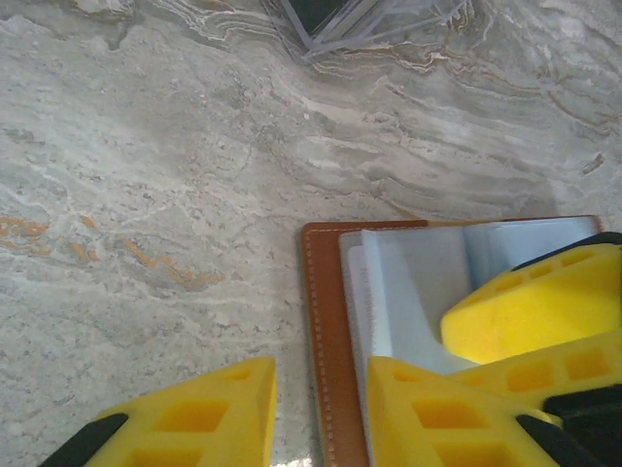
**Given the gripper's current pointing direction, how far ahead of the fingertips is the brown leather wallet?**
about 1.5cm

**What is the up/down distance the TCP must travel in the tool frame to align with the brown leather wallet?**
4.8cm down

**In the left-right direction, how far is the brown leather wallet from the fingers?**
0.8cm right

